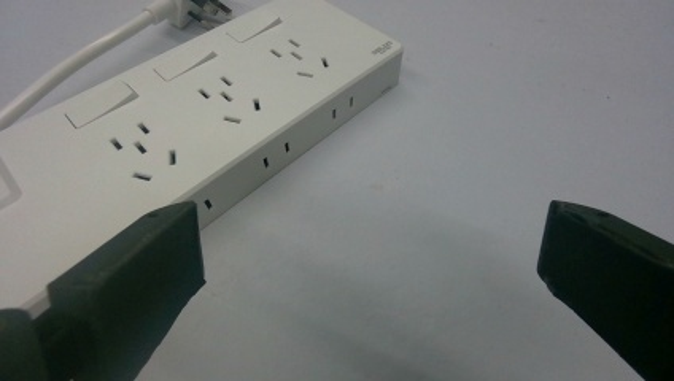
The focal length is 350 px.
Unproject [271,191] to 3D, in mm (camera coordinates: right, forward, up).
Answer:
(-31, 163, -1)

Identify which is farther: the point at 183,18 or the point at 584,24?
the point at 584,24

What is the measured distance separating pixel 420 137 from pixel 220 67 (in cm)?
10.9

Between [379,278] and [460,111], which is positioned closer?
[379,278]

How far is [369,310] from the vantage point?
134 millimetres

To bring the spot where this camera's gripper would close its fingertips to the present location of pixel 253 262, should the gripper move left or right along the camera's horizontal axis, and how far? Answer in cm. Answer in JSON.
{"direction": "left", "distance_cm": 4.3}

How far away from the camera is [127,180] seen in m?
0.136

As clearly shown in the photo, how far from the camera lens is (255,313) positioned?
0.434 ft

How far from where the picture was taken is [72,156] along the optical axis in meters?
0.142

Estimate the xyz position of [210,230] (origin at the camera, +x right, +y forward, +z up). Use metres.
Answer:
(-0.055, 0.151, -0.018)

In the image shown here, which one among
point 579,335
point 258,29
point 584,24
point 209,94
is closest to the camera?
point 579,335

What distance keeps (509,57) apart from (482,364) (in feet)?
0.617

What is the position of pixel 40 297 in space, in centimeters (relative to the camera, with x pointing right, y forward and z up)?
(-9.5, 11.1, -3.5)

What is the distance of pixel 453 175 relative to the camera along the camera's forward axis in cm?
17.0

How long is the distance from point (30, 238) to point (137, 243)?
0.088 meters

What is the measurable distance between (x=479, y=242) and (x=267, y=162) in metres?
0.100

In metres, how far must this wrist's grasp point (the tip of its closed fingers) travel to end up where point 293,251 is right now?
0.048

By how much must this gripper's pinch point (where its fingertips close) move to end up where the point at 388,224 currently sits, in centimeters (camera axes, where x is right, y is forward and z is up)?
(1.4, 4.2, -0.9)

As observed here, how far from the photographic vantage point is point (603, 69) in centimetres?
21.8

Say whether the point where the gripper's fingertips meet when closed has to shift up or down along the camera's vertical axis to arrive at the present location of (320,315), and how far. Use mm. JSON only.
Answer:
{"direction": "down", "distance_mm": 42}

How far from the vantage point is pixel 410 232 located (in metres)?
0.152

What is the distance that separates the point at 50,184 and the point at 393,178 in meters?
0.144

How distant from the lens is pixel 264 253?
146mm

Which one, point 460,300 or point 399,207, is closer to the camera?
point 460,300

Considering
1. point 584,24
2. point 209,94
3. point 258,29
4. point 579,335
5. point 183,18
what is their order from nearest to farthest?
point 579,335 < point 209,94 < point 258,29 < point 183,18 < point 584,24

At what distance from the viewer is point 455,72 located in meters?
0.213

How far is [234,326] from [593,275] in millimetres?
114
